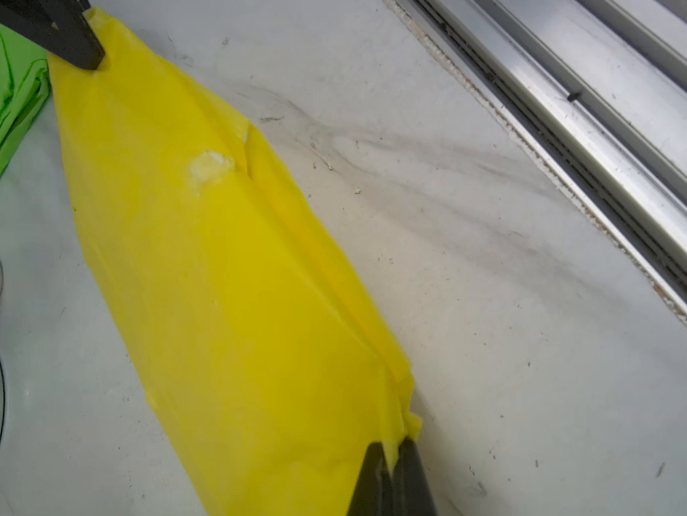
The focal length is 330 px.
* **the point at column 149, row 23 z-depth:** 29 centimetres.
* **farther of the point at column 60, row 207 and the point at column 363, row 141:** The point at column 60, row 207.
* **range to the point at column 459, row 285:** 15 centimetres.
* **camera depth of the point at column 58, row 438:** 29 centimetres.
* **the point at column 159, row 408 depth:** 21 centimetres.
